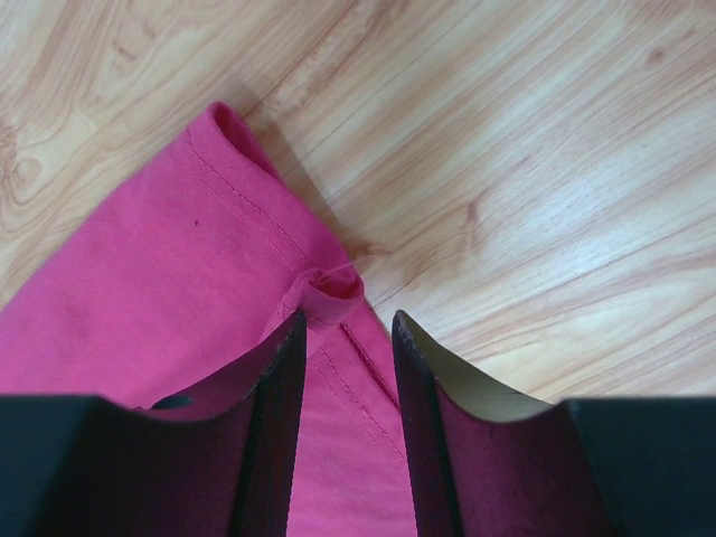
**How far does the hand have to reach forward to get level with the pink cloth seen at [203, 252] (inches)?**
approx. 1.2 in

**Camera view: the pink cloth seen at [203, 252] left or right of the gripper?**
left

